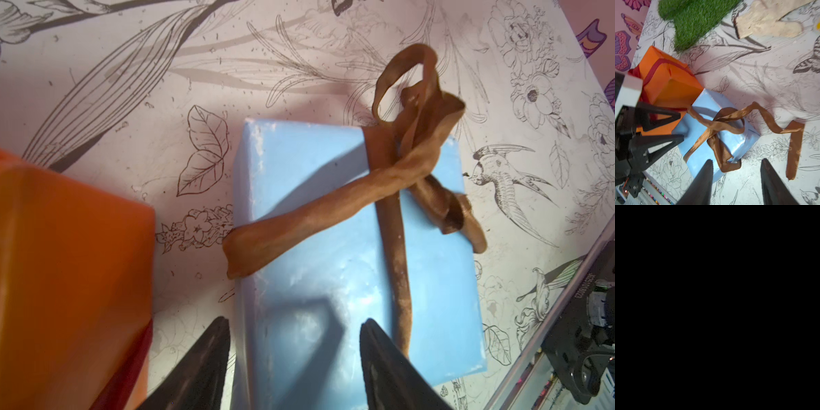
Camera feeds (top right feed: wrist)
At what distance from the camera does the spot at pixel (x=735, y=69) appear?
306 millimetres.
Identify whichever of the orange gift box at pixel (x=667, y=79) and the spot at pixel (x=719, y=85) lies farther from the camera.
The spot at pixel (x=719, y=85).
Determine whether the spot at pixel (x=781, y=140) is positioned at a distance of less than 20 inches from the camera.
Yes.
